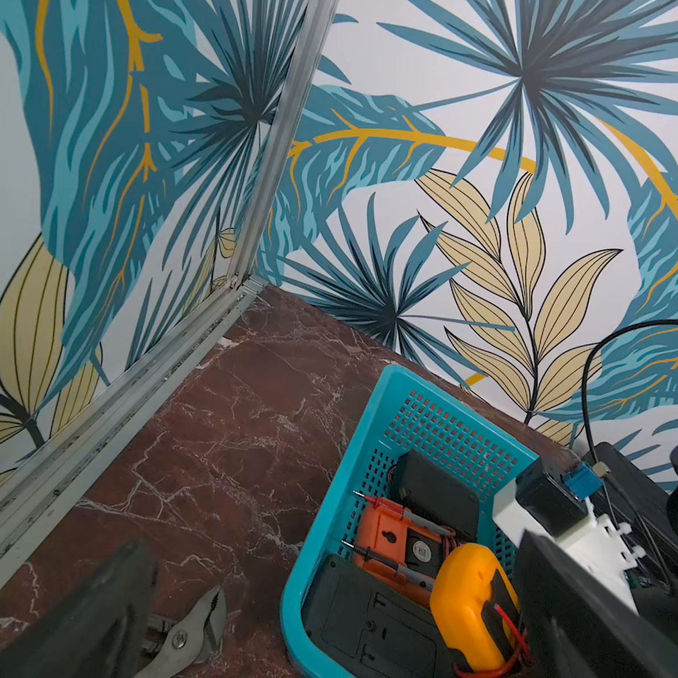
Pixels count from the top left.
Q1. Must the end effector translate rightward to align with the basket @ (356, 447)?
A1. yes

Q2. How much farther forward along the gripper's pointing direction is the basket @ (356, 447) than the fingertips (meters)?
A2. 0.230

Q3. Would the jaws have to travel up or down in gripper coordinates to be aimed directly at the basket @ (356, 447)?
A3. down

